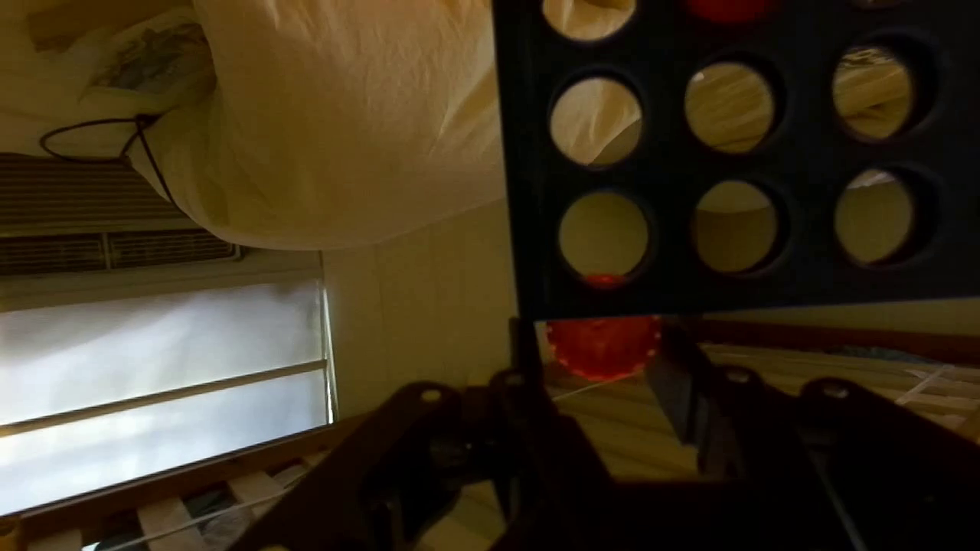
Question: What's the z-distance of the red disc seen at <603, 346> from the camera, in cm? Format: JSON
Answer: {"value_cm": 15.4}

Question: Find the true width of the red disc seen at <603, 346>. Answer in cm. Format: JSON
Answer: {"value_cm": 1.7}

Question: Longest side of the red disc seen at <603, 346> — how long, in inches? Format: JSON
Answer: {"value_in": 1.2}

